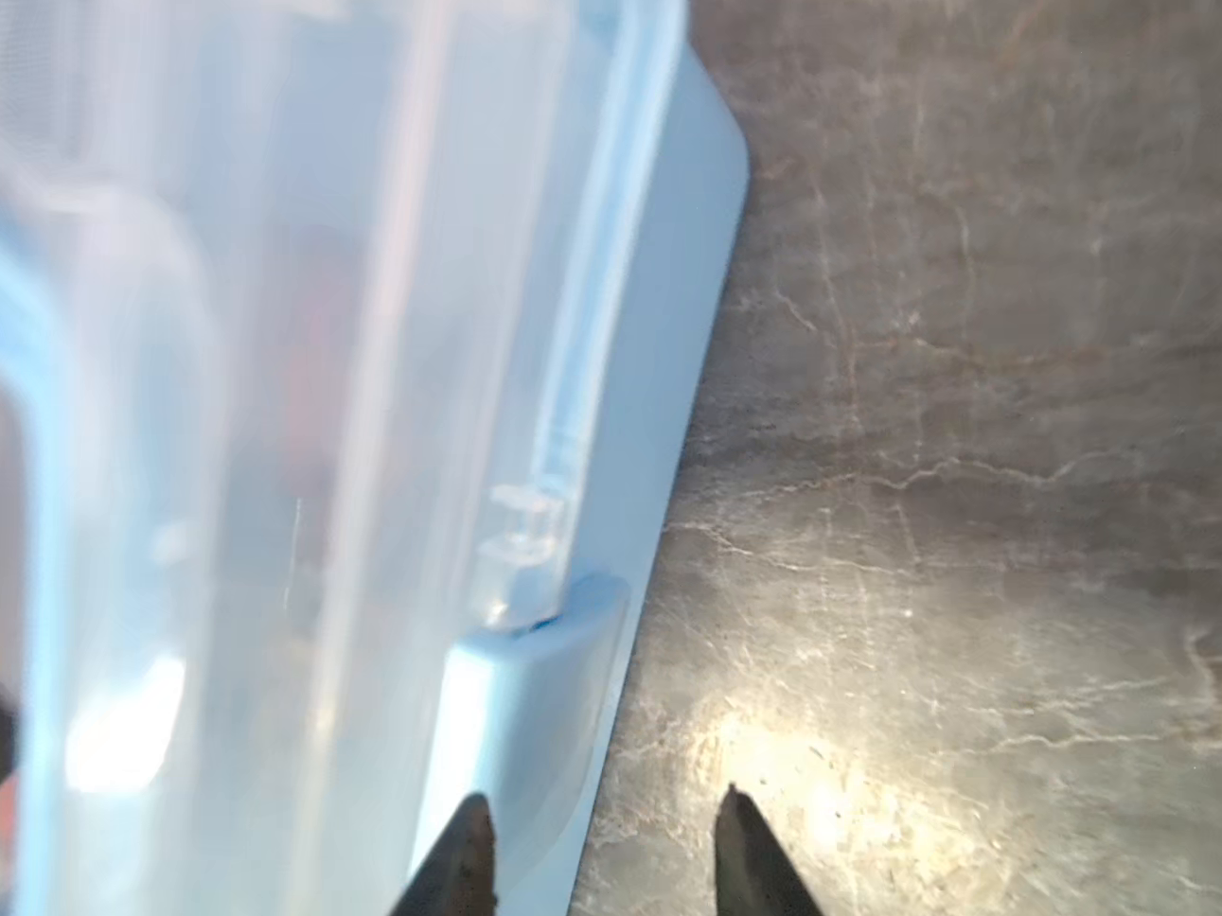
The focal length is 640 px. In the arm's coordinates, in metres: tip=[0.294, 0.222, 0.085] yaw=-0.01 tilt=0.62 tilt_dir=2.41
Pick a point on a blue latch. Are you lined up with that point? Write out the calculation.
Blue latch: at (531, 698)
Spot straight below the gripper: (746, 669)
Error right in the picture ≈ -0.013 m
Error up in the picture ≈ 0.017 m (as if seen from straight overhead; perspective puts the point's pixel below the landing spot)
Picture right, in the arm's axes = (cos(yaw), sin(yaw)) = (cos(-0.01), sin(-0.01)) = (1.000, -0.010)
Picture up, in the arm's axes = (-sin(yaw), cos(yaw)) = (0.010, 1.000)
Move = error right · picture right + error up · picture up = -0.013 · (1.000, -0.010) + 0.017 · (0.010, 1.000) = (-0.013, 0.017) m
Goal = tip + move = (0.294, 0.222) + (-0.013, 0.017) = (0.281, 0.239) m
Length of the move = √((-0.013)² + 0.017²) = 0.021 m
Lined up (within 0.02 m)? 0.021 ≥ 0.02, so no
